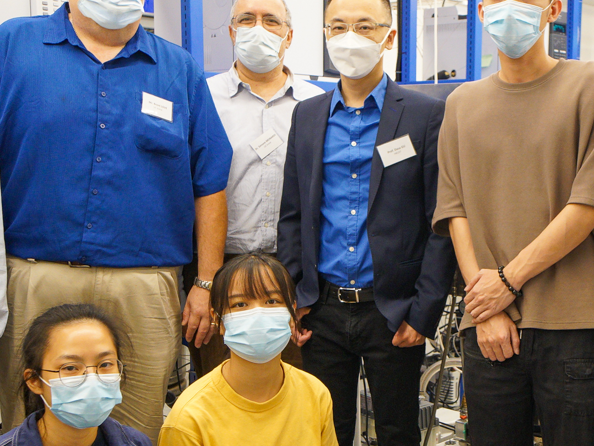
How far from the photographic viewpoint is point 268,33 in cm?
249

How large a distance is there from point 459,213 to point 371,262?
0.28m

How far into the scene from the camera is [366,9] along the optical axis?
89.3 inches

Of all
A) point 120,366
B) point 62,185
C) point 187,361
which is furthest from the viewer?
point 187,361

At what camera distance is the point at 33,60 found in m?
2.19

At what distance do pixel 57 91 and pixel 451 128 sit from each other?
3.11ft

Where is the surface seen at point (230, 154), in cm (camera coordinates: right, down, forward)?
(-17, -18, 238)

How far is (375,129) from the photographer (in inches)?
90.1

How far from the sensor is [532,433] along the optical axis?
2019mm

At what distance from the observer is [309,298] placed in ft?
7.44

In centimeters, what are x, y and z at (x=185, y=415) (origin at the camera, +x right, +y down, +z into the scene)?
(-23, 42, 190)

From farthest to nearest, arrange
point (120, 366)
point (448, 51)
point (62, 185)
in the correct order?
point (448, 51) → point (62, 185) → point (120, 366)

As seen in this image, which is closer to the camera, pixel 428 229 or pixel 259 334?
pixel 259 334

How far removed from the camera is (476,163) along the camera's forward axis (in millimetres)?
2031

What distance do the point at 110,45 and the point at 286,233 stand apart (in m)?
0.64

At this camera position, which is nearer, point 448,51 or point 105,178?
point 105,178

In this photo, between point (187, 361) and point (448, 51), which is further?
point (448, 51)

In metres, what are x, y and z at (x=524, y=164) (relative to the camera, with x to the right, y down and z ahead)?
(0.53, -0.13, 1.95)

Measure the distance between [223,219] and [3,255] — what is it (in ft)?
1.81

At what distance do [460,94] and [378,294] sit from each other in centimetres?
54

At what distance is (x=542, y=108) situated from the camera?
6.36 ft

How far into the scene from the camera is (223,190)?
237 centimetres

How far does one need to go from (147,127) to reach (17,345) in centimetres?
62
